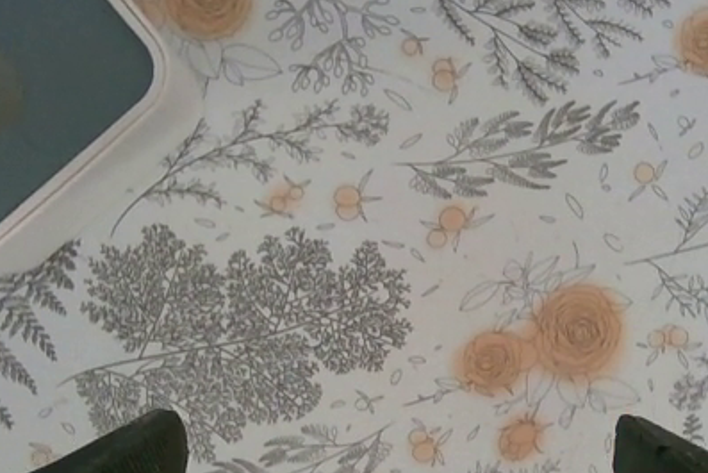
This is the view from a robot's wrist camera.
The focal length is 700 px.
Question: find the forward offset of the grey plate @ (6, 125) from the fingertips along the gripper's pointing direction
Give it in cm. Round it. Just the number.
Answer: 13

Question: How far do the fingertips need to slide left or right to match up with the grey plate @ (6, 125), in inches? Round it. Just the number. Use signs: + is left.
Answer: 5

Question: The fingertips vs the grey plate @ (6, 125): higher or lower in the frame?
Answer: lower

